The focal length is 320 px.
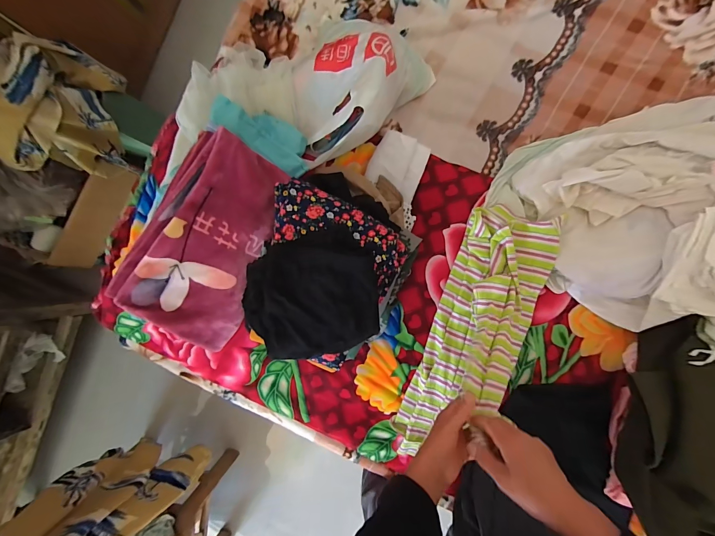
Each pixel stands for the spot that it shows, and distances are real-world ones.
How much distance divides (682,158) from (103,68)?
55.34 inches

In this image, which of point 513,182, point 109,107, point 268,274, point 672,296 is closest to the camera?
point 268,274

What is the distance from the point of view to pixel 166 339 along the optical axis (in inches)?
26.28

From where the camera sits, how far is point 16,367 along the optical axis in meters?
1.025

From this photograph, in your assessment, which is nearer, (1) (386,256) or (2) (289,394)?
(1) (386,256)

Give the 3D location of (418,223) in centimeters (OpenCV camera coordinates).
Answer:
(12.3, -9.1, 64.8)

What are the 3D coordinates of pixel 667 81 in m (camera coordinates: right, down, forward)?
(0.630, -0.378, 0.648)

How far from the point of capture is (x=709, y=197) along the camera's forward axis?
0.516 meters

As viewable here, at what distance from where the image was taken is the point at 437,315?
611 millimetres

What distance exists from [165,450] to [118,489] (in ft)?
1.911

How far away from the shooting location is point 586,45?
26.11 inches

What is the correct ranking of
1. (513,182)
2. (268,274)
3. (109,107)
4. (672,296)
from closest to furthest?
(268,274) → (672,296) → (513,182) → (109,107)

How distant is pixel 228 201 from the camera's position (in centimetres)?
50.1

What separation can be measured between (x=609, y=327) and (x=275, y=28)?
93.4cm

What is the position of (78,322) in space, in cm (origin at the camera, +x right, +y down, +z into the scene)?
(-99.3, 19.5, 113.4)

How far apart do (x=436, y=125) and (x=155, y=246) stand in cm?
60.4

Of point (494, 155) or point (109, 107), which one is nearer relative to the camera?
point (494, 155)

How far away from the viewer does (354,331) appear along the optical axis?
1.547 ft

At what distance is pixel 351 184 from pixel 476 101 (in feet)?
1.164

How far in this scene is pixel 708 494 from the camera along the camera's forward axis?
18.47 inches

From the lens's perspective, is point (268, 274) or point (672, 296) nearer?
point (268, 274)

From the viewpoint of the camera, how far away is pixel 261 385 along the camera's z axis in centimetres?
67.9

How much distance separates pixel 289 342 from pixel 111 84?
3.291ft
